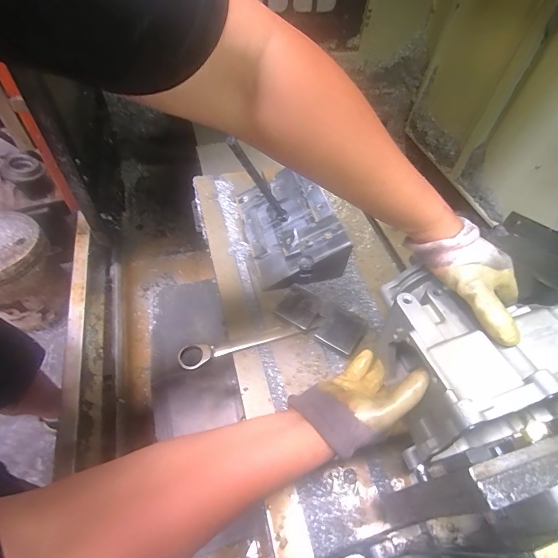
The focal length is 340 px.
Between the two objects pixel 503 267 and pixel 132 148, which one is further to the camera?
pixel 132 148

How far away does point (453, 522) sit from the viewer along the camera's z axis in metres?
0.386

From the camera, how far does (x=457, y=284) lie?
1.191ft

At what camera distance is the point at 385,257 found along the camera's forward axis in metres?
0.736

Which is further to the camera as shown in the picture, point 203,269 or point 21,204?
point 21,204

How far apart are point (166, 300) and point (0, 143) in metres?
2.027

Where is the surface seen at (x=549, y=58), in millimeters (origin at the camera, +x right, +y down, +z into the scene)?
(856, -696, 1083)

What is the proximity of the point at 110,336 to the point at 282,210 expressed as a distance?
0.600 m

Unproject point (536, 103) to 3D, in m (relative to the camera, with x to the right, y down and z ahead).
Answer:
(0.871, -0.595, 1.161)

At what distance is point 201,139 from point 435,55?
115.2 cm

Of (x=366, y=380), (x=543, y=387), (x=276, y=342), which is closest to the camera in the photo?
(x=543, y=387)

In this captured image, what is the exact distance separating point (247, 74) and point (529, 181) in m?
1.347

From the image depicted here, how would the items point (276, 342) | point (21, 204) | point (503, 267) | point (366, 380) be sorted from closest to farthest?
point (503, 267) < point (366, 380) < point (276, 342) < point (21, 204)

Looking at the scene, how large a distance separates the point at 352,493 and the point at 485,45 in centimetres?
160.2

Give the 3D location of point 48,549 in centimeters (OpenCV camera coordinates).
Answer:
(-15.6, 18.4, 23.3)

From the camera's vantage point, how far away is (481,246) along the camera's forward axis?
363 millimetres

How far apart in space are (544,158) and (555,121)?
11.5 centimetres

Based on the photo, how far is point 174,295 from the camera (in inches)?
39.13

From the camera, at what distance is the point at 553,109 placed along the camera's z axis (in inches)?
43.95

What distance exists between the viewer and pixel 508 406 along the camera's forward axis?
0.291m

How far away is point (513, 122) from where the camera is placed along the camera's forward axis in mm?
1256

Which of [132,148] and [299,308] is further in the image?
[132,148]

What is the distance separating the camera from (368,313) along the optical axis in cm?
64.2
